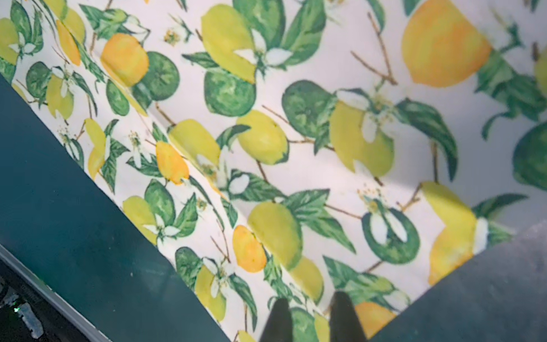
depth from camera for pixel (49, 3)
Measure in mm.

That's 183 mm.

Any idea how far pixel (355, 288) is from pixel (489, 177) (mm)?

They're about 60 mm apart.

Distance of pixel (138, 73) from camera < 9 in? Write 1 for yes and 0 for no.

1

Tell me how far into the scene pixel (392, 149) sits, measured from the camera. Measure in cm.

Close to 11.0 cm.

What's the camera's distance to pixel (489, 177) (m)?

About 0.097 m from the camera.

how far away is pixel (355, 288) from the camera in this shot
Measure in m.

0.136 m, roughly.

